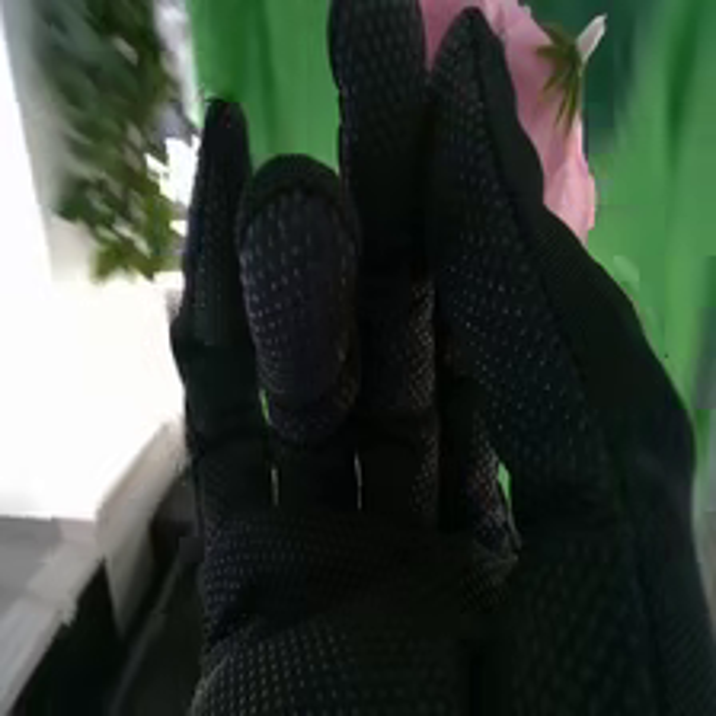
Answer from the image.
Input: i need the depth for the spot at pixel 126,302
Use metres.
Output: 2.308 metres
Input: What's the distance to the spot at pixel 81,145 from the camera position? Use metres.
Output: 1.874 metres
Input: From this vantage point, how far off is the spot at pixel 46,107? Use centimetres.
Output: 173.0 centimetres
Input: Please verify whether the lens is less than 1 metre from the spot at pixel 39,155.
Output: No
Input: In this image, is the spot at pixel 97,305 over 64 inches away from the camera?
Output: Yes
